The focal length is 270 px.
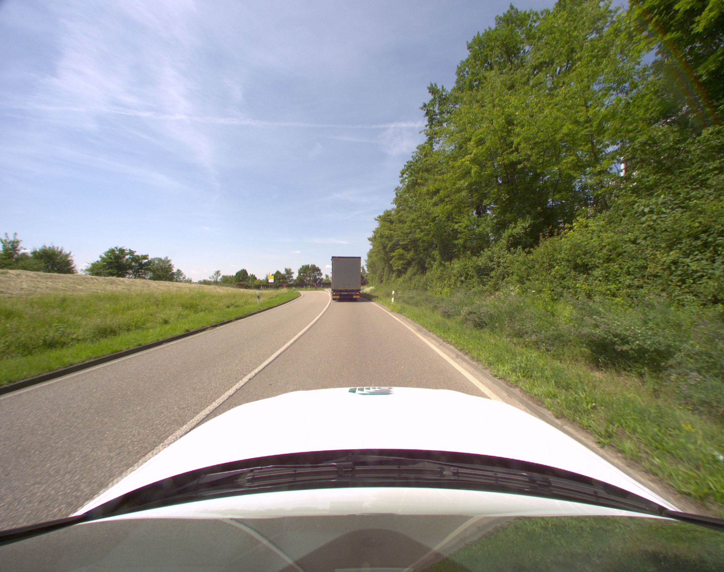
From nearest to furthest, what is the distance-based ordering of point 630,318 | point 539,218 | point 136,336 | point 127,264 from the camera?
point 630,318, point 136,336, point 539,218, point 127,264

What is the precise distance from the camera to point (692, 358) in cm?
321

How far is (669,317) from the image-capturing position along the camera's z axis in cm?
390

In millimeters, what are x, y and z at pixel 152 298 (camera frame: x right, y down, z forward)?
(-10145, 669, 12789)

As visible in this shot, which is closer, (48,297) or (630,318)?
(630,318)

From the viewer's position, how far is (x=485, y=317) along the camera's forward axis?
7.96 metres

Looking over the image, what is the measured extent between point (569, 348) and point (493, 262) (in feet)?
23.0

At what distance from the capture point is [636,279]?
5.75 meters

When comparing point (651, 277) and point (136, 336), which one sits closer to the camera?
point (651, 277)

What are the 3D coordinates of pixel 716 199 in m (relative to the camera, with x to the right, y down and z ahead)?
(6.17, -1.47, 4.78)

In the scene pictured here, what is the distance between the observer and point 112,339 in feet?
26.7

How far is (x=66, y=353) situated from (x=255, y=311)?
937cm

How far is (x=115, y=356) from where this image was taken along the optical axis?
6.25 meters

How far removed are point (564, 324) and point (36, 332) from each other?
12.4 m

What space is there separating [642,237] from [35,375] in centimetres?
1212

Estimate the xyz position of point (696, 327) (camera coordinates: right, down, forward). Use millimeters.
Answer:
(4227, 551, 3476)

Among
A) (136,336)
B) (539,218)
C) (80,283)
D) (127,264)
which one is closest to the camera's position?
(136,336)

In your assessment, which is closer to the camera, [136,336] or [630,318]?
[630,318]

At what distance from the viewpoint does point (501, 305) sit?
780 cm

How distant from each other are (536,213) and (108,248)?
3124 inches

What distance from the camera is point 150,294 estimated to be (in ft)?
43.4

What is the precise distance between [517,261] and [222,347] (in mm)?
10097

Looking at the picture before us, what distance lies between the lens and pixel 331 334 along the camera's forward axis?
8.46 metres
